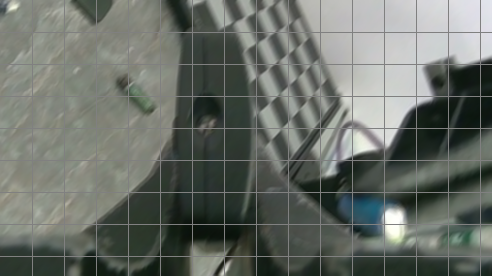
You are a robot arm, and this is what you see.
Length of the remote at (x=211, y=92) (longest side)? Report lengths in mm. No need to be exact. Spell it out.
Thirty-eight millimetres.
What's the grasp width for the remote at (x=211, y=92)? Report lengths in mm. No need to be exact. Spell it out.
Fourteen millimetres.
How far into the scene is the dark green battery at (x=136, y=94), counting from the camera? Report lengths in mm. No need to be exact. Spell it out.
Four hundred forty-four millimetres.
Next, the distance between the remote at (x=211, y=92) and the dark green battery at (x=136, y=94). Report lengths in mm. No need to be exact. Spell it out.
Three hundred sixty-six millimetres.
